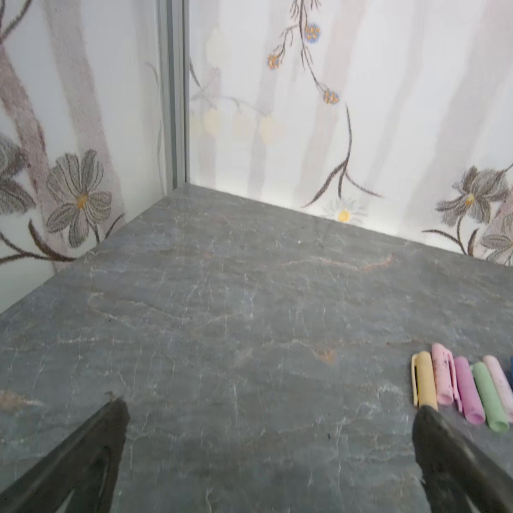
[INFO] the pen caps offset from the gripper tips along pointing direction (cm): 10.9
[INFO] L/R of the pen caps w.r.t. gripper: right
